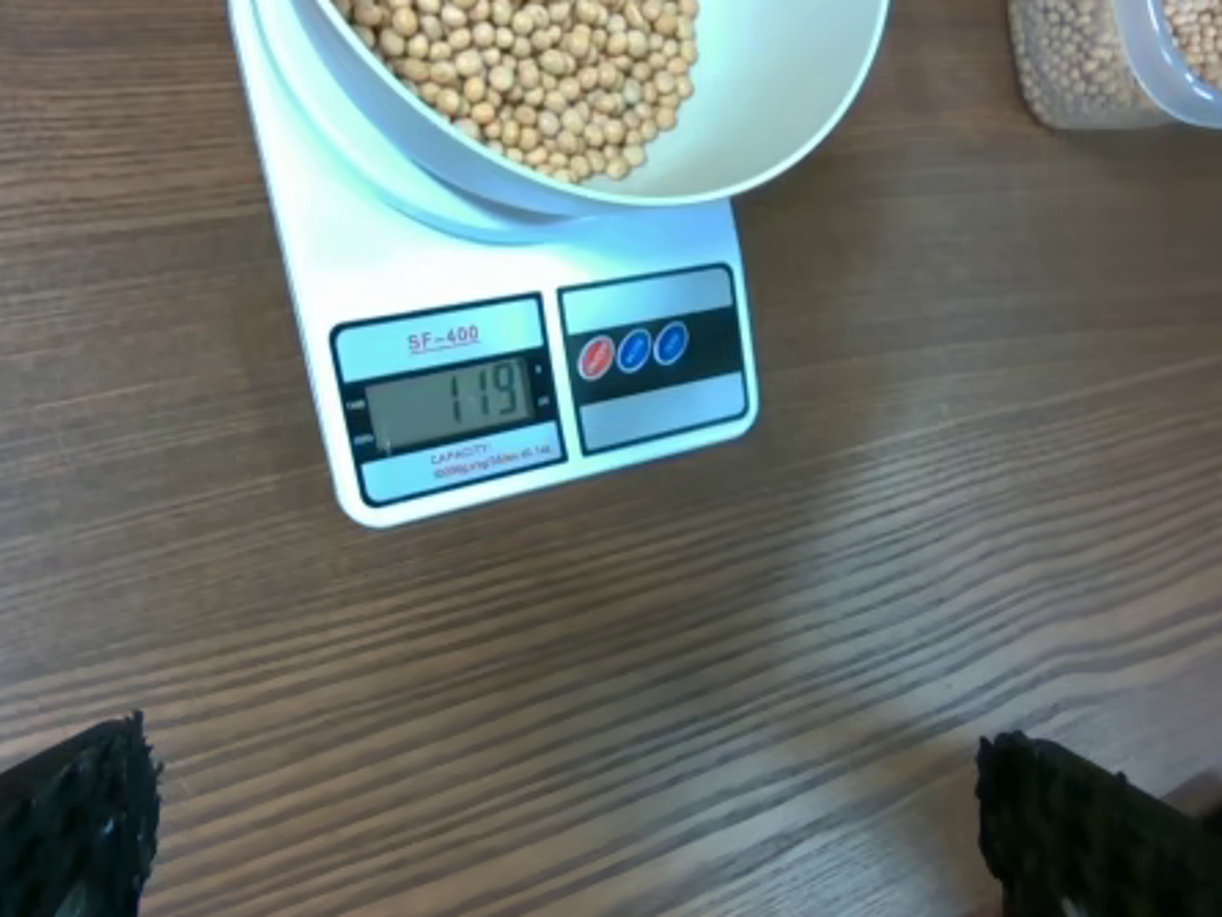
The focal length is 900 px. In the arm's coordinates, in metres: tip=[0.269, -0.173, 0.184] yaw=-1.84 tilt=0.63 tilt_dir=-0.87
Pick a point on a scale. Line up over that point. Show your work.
Scale: at (528, 339)
Spot straight below the gripper: (343, 599)
Error right in the image ≈ 0.052 m
Error up in the image ≈ 0.082 m
Image right, in the arm's axes = (cos(yaw), sin(yaw)) = (cos(-1.84), sin(-1.84)) = (-0.266, -0.964)
Image up, in the arm's axes = (-sin(yaw), cos(yaw)) = (0.964, -0.266)
Move = error right * image right + error up * image up = 0.052 * (-0.266, -0.964) + 0.082 * (0.964, -0.266) = (0.065, -0.072) m
Target = tip + move = (0.269, -0.173) + (0.065, -0.072) = (0.334, -0.245) m
Length of the move = sqrt(0.065^2 + (-0.072)^2) = 0.097 m
Lined up before moving (within 0.02 m)? 0.097 >= 0.02, so no
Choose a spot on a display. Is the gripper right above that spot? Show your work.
Display: at (473, 399)
Spot straight below the gripper: (343, 599)
Error right in the image ≈ 0.035 m
Error up in the image ≈ 0.061 m
Image right, in the arm's axes = (cos(yaw), sin(yaw)) = (cos(-1.84), sin(-1.84)) = (-0.266, -0.964)
Image up, in the arm's axes = (-sin(yaw), cos(yaw)) = (0.964, -0.266)
Move = error right * image right + error up * image up = 0.035 * (-0.266, -0.964) + 0.061 * (0.964, -0.266) = (0.049, -0.050) m
Target = tip + move = (0.269, -0.173) + (0.049, -0.050) = (0.318, -0.223) m
Length of the move = sqrt(0.049^2 + (-0.050)^2) = 0.070 m
Lined up (within 0.02 m)? 0.070 >= 0.02, so no
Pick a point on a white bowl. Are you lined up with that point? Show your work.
White bowl: at (792, 17)
Spot straight below the gripper: (343, 599)
Error right in the image ≈ 0.113 m
Error up in the image ≈ 0.172 m
Image right, in the arm's axes = (cos(yaw), sin(yaw)) = (cos(-1.84), sin(-1.84)) = (-0.266, -0.964)
Image up, in the arm's axes = (-sin(yaw), cos(yaw)) = (0.964, -0.266)
Move = error right * image right + error up * image up = 0.113 * (-0.266, -0.964) + 0.172 * (0.964, -0.266) = (0.136, -0.155) m
Target = tip + move = (0.269, -0.173) + (0.136, -0.155) = (0.405, -0.328) m
Length of the move = sqrt(0.136^2 + (-0.155)^2) = 0.206 m
Lined up (within 0.02 m)? 0.206 >= 0.02, so no
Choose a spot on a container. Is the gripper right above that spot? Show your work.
Container: at (1110, 78)
Spot straight below the gripper: (343, 599)
Error right in the image ≈ 0.287 m
Error up in the image ≈ 0.204 m
Image right, in the arm's axes = (cos(yaw), sin(yaw)) = (cos(-1.84), sin(-1.84)) = (-0.266, -0.964)
Image up, in the arm's axes = (-sin(yaw), cos(yaw)) = (0.964, -0.266)
Move = error right * image right + error up * image up = 0.287 * (-0.266, -0.964) + 0.204 * (0.964, -0.266) = (0.120, -0.331) m
Target = tip + move = (0.269, -0.173) + (0.120, -0.331) = (0.389, -0.504) m
Length of the move = sqrt(0.120^2 + (-0.331)^2) = 0.352 m
Lined up (within 0.02 m)? 0.352 >= 0.02, so no
